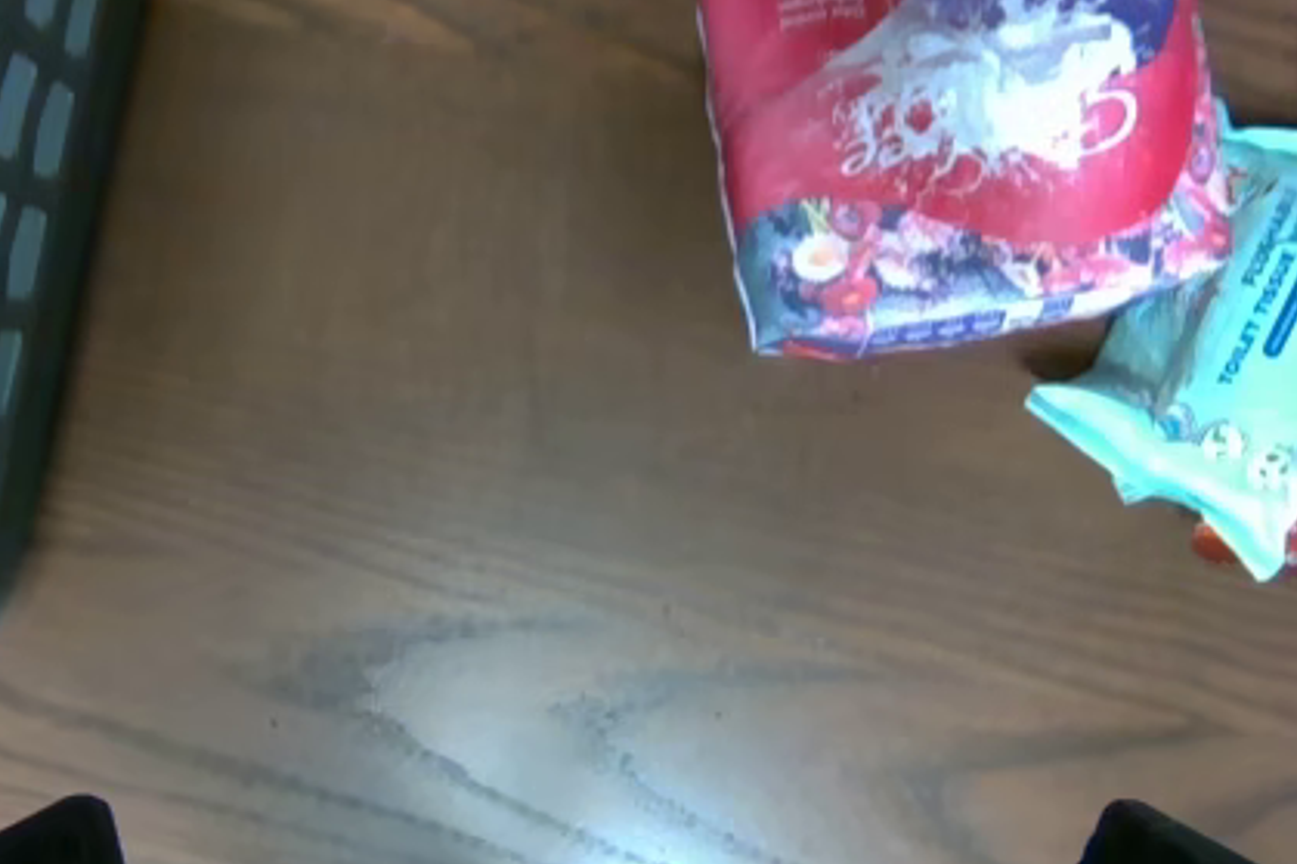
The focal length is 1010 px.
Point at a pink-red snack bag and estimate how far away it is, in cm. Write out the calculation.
Pixel: (967, 113)
Endpoints: (723, 159), (1208, 95)
Span in the image = √((1208 - 723)² + (159 - 95)²) = 489 px
Real span ≈ 13.1 cm
Depth = focal length × real span / span in the image = 1010 × 13.1 / 489 = 27.1 cm
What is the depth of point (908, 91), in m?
0.264
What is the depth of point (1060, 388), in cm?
30.0
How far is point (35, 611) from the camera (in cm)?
35.1
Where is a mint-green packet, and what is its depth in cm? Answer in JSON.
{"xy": [1199, 407], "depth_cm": 28.0}
